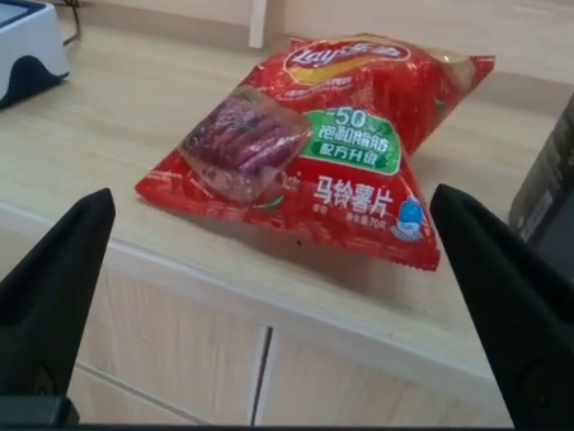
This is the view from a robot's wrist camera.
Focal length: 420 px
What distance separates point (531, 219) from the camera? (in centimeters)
24.3 centimeters

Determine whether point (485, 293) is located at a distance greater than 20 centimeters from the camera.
No

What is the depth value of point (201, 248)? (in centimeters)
22.9 centimeters

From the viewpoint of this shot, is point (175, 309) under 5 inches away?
No

